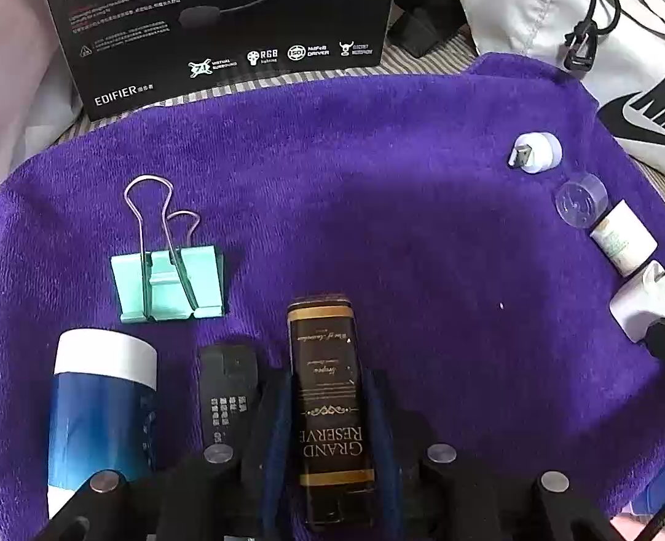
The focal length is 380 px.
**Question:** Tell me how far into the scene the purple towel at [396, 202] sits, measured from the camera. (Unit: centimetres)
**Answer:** It's roughly 17.1 centimetres from the lens.

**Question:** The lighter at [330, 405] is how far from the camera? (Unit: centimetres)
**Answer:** 11.3 centimetres.

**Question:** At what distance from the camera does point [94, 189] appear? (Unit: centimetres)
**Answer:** Roughly 14.4 centimetres.

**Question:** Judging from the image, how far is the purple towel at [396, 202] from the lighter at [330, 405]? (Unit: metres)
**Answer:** roughly 0.098 metres

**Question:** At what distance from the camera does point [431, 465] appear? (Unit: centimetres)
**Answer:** Depth: 7.2 centimetres.

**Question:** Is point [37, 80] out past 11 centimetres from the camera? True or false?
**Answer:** true

